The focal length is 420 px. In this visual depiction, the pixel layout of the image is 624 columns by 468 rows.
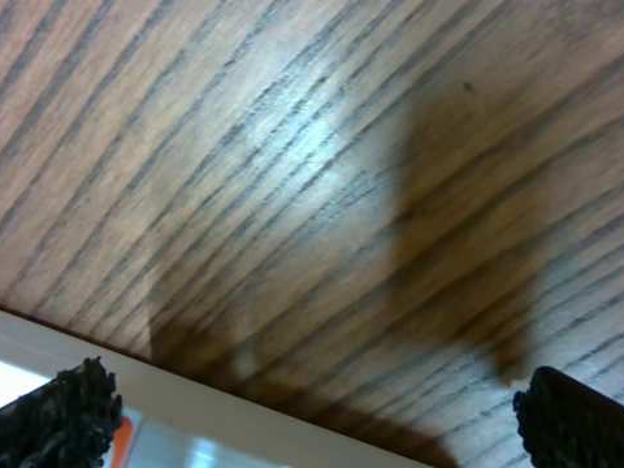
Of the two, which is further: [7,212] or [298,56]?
[7,212]

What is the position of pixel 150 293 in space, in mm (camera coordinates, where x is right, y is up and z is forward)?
(-43, -16, 113)

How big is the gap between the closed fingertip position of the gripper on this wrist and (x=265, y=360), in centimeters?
2.3

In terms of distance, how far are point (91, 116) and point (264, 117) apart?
0.143 feet

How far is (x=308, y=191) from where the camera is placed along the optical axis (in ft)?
0.327

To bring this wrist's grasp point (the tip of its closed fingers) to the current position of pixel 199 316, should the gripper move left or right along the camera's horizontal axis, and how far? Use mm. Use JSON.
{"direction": "left", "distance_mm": 32}

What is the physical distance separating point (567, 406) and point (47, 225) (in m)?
0.129

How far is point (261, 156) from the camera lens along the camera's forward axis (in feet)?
0.326

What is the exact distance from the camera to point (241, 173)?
0.101m

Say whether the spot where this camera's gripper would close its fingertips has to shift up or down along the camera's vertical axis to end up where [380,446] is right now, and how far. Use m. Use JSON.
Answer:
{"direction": "down", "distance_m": 0.023}

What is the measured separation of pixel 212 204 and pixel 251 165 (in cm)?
1.4

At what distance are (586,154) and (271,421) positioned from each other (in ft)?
0.322

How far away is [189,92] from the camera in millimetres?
99

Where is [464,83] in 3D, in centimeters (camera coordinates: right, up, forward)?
(3.3, 3.2, 8.9)

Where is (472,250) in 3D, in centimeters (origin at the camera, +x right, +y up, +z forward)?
(3.7, -0.4, 9.7)

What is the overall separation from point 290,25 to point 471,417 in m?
0.105

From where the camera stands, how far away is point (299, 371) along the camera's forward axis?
111 millimetres

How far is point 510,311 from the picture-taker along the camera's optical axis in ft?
0.324

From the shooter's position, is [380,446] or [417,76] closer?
[417,76]

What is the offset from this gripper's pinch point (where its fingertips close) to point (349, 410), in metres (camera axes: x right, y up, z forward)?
(0.007, -0.012, 0.017)

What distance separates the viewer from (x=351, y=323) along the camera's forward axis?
0.347ft

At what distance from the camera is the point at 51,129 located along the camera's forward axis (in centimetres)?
10.6

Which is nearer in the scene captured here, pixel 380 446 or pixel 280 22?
pixel 280 22

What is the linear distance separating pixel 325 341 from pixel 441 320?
2.9cm

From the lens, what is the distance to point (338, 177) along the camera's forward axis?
0.321ft
